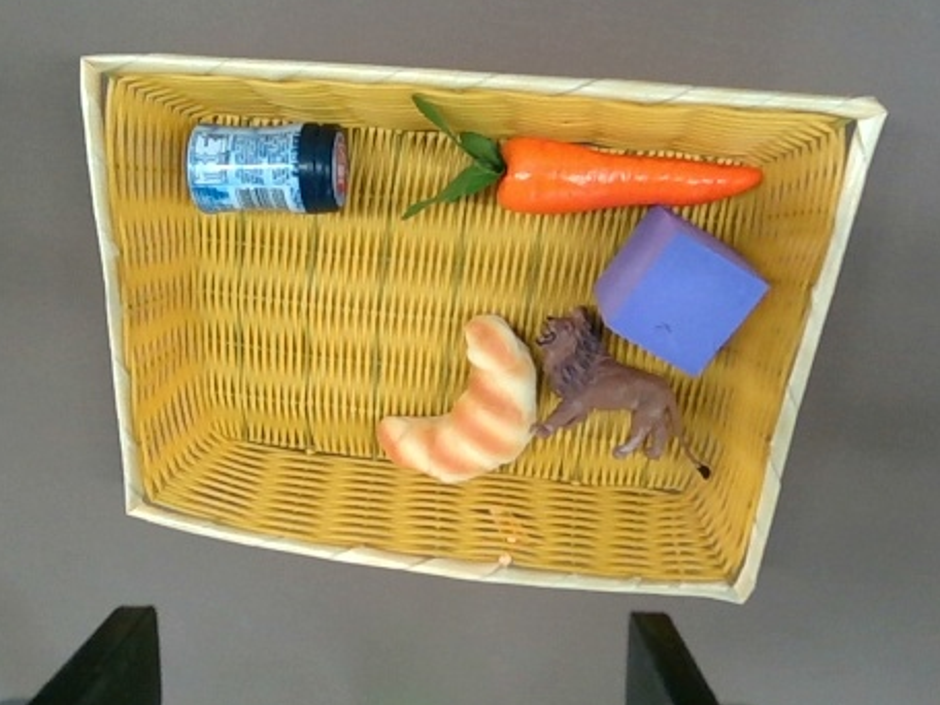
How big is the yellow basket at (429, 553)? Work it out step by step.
Real size ≈ 38.1 cm
Edge pixels: (109, 298), (812, 350)
Size in the image = √((812 - 109)² + (350 - 298)²) = 705 px
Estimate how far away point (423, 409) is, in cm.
51.7
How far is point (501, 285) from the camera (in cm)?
48.0
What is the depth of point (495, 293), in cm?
48.3
